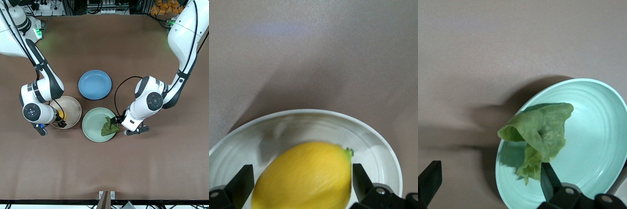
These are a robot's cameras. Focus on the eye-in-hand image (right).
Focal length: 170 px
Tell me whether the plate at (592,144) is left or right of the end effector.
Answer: right
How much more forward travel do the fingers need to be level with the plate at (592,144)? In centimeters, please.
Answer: 7.5
